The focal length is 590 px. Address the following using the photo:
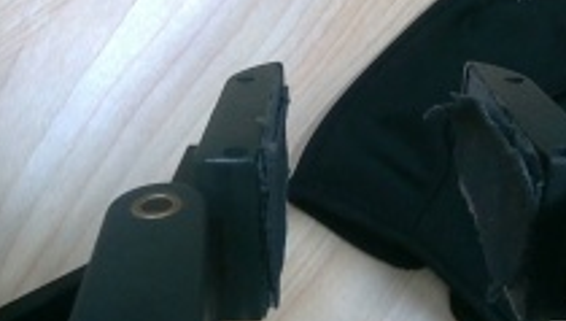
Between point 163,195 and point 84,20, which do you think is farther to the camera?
point 84,20

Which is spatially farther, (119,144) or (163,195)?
(119,144)

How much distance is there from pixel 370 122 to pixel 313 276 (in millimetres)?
53

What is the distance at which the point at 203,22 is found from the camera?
0.686 ft

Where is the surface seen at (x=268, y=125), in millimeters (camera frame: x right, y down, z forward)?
(-2, -6, 93)

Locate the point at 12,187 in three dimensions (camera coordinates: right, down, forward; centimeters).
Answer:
(-8.4, 0.8, 19.0)

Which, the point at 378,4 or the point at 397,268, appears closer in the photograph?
the point at 397,268

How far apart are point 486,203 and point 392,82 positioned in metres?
0.10

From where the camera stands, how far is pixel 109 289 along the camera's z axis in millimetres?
65

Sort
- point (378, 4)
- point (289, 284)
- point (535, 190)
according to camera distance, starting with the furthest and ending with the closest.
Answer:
point (378, 4), point (289, 284), point (535, 190)

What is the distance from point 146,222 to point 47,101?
0.14 m

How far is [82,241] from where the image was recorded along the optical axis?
0.19 metres

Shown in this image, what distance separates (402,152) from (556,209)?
0.11 metres

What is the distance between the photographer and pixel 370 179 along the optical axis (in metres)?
0.18

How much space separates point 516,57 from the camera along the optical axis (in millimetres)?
200

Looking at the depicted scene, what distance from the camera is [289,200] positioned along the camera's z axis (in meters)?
0.19

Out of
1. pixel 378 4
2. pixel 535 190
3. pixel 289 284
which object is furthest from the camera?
pixel 378 4

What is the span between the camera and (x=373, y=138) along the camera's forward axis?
0.19m

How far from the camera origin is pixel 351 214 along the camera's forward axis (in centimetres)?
18.1

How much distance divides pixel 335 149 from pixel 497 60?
0.07 metres

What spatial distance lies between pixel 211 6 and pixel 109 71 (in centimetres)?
4.2

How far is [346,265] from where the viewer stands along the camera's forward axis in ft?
0.62

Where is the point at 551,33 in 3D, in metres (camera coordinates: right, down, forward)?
(0.097, -0.046, 0.202)
